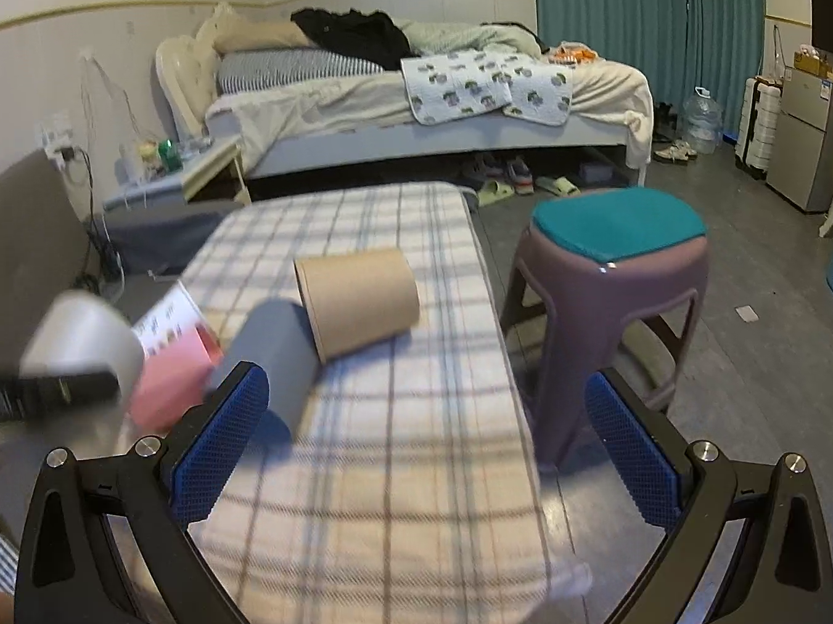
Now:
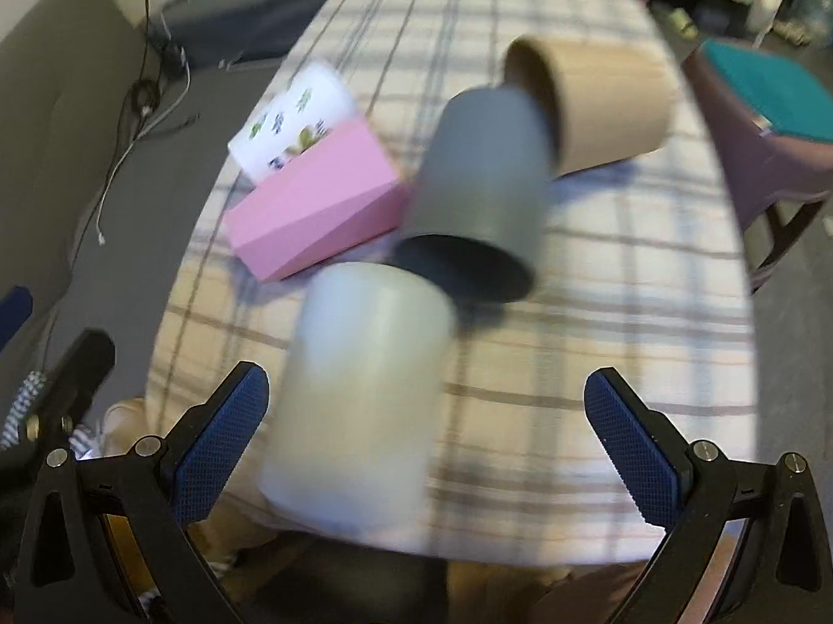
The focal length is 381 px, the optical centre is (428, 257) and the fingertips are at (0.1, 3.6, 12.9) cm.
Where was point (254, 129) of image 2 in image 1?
[141, 327]
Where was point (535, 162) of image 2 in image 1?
[298, 350]
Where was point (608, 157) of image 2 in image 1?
[366, 337]
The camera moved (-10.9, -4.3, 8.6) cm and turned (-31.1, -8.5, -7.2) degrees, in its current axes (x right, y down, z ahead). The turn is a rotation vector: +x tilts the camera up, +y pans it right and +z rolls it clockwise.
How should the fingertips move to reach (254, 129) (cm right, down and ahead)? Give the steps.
In image 1: (141, 327)
Lens distortion: too large to triangulate
Depth ≈ 20.8 cm
Right of the camera ≈ -10.7 cm
Down from the camera ≈ -7.9 cm
Offset = (right, down, depth) - fingertips = (-10.7, -7.9, 20.8) - (0.1, 3.6, 12.9) = (-10.8, -11.5, 7.9) cm
Would the fingertips close on that exact spot? no
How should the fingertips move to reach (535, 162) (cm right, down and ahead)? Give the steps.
In image 1: (298, 350)
Lens distortion: too large to triangulate
Depth ≈ 17.2 cm
Right of the camera ≈ 5.1 cm
Down from the camera ≈ -4.5 cm
Offset = (right, down, depth) - fingertips = (5.1, -4.5, 17.2) - (0.1, 3.6, 12.9) = (5.0, -8.1, 4.3) cm
Would the fingertips close on that exact spot? no
